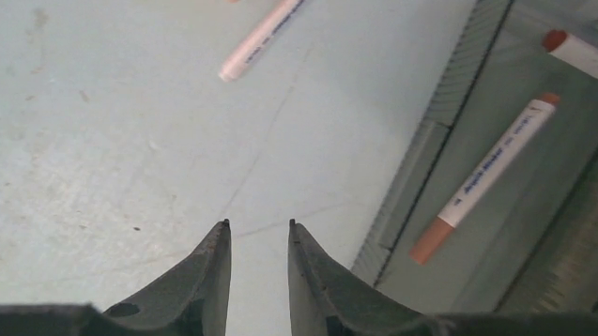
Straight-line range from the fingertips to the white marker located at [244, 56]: 0.139 m.
